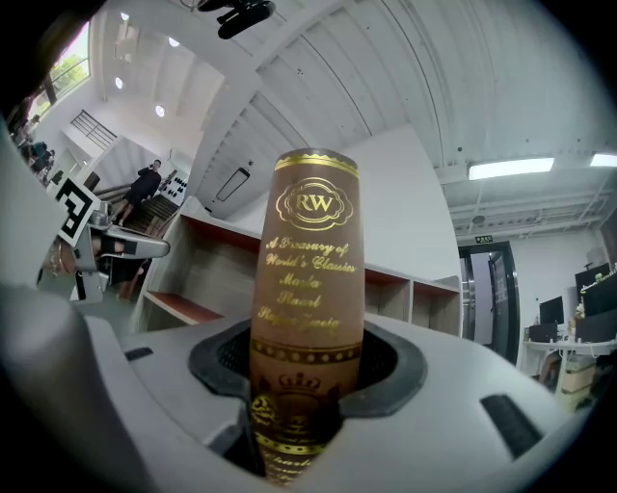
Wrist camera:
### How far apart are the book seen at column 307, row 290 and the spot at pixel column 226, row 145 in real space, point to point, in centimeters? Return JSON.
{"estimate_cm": 263.9}

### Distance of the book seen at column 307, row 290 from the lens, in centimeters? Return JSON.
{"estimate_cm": 6.6}

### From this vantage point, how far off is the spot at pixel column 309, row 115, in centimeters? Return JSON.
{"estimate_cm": 128.5}

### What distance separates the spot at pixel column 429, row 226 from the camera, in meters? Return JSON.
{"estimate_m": 0.616}

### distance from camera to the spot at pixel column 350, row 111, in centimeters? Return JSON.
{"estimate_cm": 115.4}

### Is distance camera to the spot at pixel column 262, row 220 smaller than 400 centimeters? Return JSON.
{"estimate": true}

